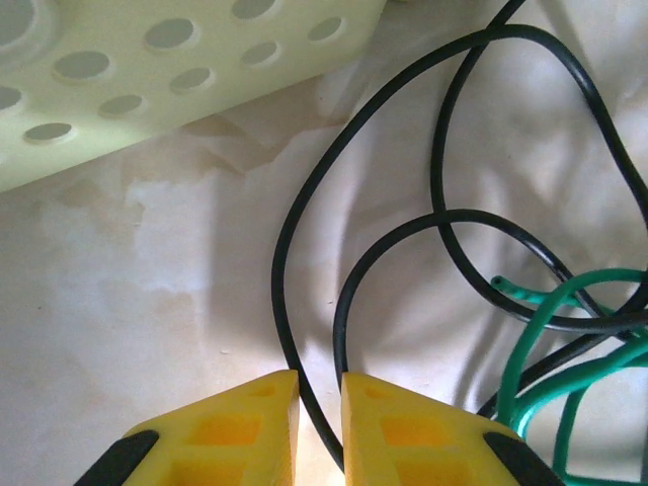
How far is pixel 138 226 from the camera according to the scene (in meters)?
0.101

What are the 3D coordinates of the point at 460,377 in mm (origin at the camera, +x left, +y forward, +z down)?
(-38, 104, 34)

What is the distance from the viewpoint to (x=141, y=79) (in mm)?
72

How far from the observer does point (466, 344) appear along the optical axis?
0.105 meters

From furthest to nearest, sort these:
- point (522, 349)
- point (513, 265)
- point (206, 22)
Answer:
point (513, 265) > point (522, 349) > point (206, 22)

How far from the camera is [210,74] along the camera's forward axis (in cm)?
8.0

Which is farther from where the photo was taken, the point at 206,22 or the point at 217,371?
the point at 217,371

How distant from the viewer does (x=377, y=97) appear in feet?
0.351

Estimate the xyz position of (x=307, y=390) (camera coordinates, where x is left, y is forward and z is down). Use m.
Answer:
(0.002, 0.099, 0.036)

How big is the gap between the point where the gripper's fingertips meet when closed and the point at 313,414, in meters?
0.008

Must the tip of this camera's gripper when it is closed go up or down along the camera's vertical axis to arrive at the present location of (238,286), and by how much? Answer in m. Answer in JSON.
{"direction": "up", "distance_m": 0.024}

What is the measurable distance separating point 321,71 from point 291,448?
87 mm

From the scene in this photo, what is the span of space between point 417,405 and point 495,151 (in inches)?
2.92

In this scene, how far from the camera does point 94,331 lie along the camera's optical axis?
97 mm

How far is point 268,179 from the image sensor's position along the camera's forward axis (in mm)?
104

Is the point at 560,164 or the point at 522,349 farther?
the point at 560,164

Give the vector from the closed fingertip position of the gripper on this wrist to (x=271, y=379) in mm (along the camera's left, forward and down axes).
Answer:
(11, -9, -6)

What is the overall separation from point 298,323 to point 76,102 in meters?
0.067

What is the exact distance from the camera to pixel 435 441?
0.226 ft

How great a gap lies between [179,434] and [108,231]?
0.192 feet

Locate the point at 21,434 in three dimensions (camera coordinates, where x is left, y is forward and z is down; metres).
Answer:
(0.071, 0.094, 0.045)

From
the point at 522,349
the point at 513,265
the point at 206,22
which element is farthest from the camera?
the point at 513,265

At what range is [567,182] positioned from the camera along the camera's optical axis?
0.112 meters

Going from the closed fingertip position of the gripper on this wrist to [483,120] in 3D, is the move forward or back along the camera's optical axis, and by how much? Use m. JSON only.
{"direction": "forward", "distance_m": 0.017}

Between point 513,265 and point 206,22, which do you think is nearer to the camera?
point 206,22

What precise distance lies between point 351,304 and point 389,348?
0.015 m
